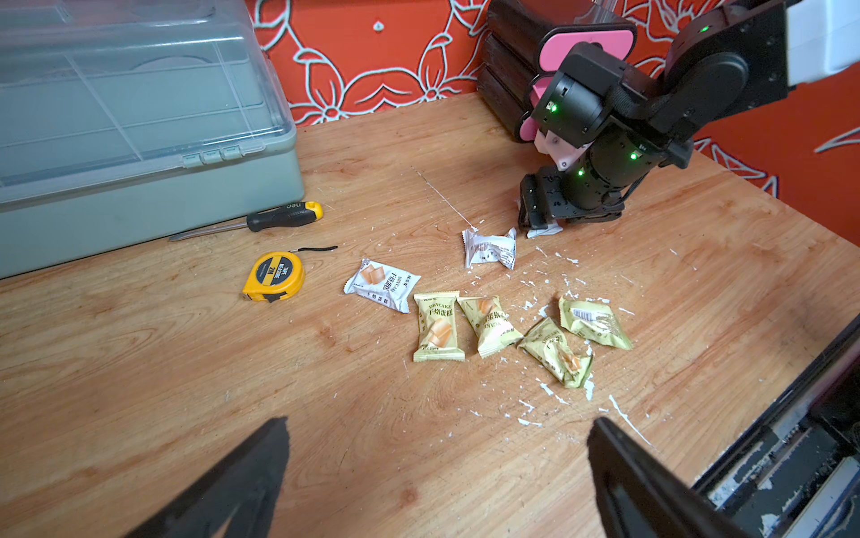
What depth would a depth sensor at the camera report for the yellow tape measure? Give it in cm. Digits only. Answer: 35.4
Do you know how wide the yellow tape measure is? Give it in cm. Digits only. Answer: 6.3
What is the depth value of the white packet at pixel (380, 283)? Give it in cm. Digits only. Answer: 36.5
